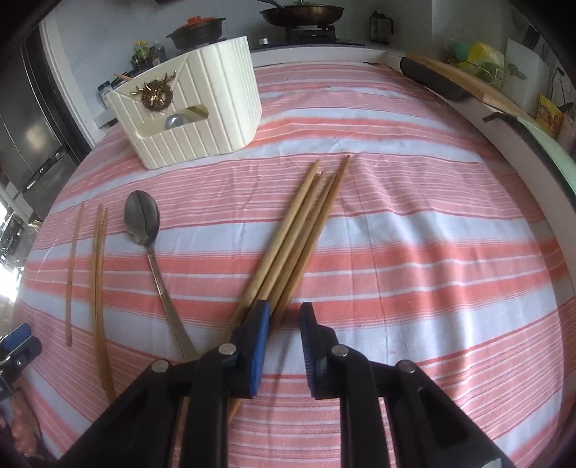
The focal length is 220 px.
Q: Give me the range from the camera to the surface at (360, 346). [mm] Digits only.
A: 111
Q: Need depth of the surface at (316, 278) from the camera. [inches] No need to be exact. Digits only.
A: 5
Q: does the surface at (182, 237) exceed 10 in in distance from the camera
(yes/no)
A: No
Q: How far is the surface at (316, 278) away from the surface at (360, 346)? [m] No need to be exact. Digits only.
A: 0.05
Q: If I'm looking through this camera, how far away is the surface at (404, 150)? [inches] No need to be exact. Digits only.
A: 8
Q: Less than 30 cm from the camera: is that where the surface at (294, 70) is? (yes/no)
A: No
